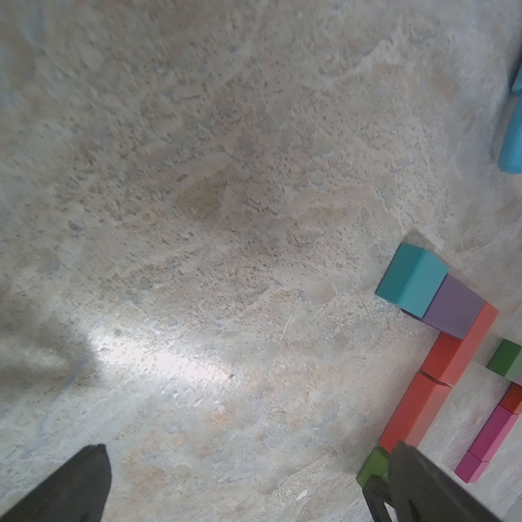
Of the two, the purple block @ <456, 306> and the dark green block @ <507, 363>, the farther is the dark green block.
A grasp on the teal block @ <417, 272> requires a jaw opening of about 1.2 in.
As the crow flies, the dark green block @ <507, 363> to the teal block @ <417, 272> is 7.8 in.
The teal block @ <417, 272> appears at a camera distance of 6.0 in.
